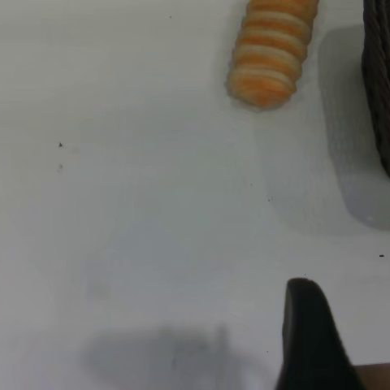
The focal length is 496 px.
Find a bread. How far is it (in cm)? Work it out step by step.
Pixel: (271, 48)
Opposite edges: (235, 39), (305, 58)
Apparent size = sqrt((305 - 235)^2 + (58 - 39)^2) = 73 px
True size ≈ 6.4 cm
Depth = focal length * true size / apparent size = 496 * 6.4 / 73 = 43.5 cm
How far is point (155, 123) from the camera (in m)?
0.458
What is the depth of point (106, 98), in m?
0.462
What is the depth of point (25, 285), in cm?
41.6
